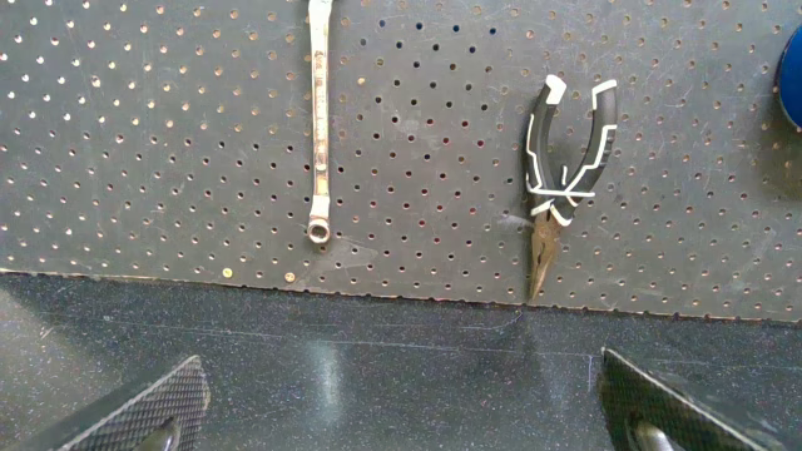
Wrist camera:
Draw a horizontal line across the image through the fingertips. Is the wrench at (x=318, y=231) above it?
Yes.
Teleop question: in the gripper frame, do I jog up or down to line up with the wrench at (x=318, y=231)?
The gripper should go down.
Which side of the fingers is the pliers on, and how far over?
0.102 m right to line up with the pliers.
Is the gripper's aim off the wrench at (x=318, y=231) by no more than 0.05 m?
No
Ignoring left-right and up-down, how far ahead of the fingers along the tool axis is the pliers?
0.199 m ahead.
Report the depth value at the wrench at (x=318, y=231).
Somewhere near 0.325 m.
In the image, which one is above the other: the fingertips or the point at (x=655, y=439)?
The fingertips appear above the point at (x=655, y=439) in the image.
